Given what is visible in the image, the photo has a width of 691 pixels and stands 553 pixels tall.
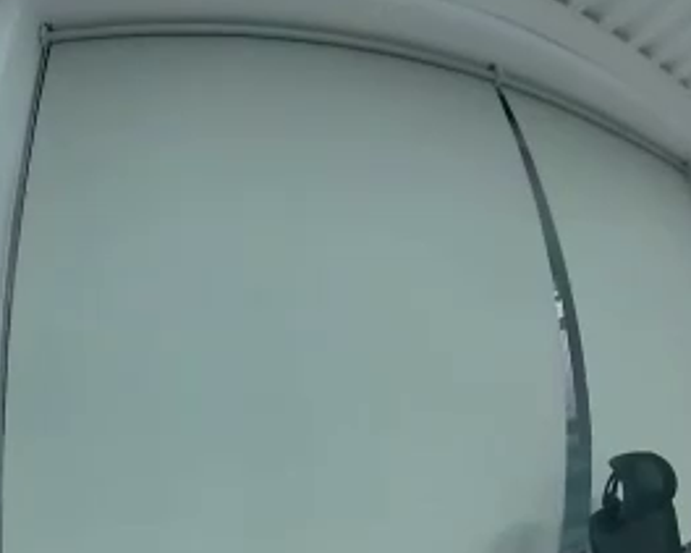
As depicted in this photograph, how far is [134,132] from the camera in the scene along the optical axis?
3.326 feet

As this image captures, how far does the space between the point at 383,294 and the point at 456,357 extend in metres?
0.277

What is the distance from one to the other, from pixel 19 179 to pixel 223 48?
789mm

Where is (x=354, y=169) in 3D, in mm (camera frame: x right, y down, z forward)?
(34, -314, 1249)

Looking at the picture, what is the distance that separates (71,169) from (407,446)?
1.155 metres

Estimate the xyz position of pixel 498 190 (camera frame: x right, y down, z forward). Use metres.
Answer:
(0.533, -0.302, 1.490)

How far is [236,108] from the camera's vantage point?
1173mm

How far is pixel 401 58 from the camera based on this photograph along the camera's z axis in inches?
61.47

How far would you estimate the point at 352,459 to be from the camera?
3.077ft

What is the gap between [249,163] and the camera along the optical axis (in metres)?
1.112

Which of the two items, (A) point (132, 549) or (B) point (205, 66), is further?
(B) point (205, 66)

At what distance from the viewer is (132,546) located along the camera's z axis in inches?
24.85

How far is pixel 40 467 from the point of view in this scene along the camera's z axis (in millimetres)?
601

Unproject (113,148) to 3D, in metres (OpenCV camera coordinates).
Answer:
(-0.591, -0.387, 0.970)

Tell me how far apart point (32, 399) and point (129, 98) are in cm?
91.3

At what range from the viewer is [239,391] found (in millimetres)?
871

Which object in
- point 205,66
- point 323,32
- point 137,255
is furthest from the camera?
point 323,32

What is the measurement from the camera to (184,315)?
0.880 meters

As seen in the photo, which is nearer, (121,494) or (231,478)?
(121,494)

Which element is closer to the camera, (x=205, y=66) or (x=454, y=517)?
(x=454, y=517)

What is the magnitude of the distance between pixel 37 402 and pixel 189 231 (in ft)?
1.858

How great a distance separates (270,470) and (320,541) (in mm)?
219

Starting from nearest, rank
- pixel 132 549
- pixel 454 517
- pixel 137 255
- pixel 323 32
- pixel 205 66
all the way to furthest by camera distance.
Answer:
pixel 132 549 → pixel 137 255 → pixel 454 517 → pixel 205 66 → pixel 323 32
